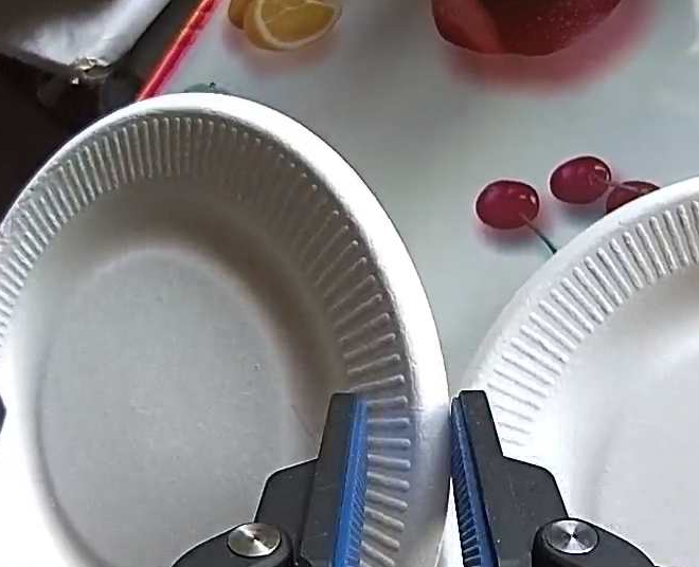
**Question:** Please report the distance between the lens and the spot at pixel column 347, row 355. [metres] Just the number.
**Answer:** 0.138

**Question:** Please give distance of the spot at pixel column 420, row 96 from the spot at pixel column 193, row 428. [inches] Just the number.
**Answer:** 5.9

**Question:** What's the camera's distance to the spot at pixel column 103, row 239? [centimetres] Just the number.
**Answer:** 18.4

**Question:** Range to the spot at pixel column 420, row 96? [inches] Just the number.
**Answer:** 9.4

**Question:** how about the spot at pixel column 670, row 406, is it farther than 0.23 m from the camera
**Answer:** No.

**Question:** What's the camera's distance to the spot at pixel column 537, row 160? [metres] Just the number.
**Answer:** 0.208

